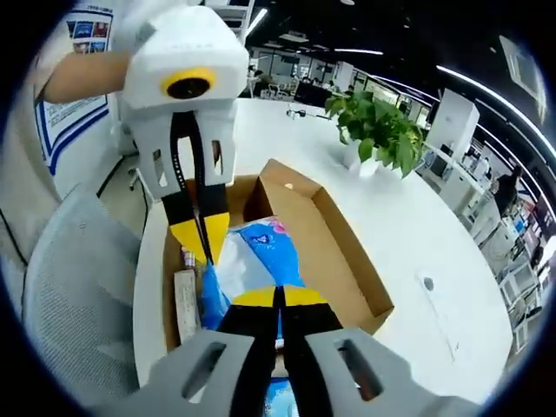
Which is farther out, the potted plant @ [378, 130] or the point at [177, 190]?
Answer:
Looking at the potted plant @ [378, 130] and the point at [177, 190], the one further back is the potted plant @ [378, 130].
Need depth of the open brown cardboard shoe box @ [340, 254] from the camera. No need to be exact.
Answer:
The photo places the open brown cardboard shoe box @ [340, 254] at a depth of 32 cm.
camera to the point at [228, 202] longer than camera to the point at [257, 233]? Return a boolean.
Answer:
True
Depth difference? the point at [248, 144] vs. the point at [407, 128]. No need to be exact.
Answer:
The depth gap between the point at [407, 128] and the farther point at [248, 144] is 21 cm.
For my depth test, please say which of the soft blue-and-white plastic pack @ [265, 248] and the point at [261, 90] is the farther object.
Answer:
As for the soft blue-and-white plastic pack @ [265, 248] and the point at [261, 90], the farther away is the point at [261, 90].
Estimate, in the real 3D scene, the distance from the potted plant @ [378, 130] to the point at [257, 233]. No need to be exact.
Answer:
The point at [257, 233] lies at a distance from the potted plant @ [378, 130] of about 49 cm.
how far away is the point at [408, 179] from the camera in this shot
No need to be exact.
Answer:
The distance from the camera to the point at [408, 179] is 72 cm.
